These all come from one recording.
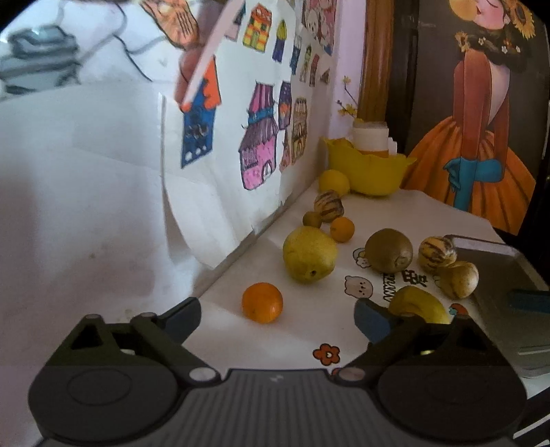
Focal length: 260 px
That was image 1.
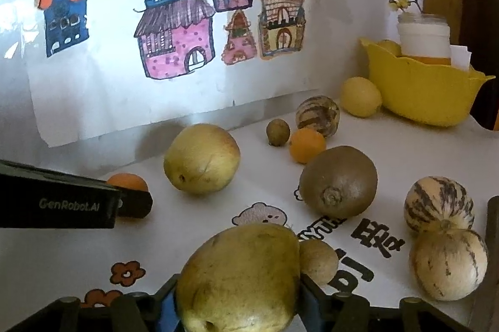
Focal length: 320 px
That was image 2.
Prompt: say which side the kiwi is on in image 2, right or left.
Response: right

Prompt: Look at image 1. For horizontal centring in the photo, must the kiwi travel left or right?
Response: left

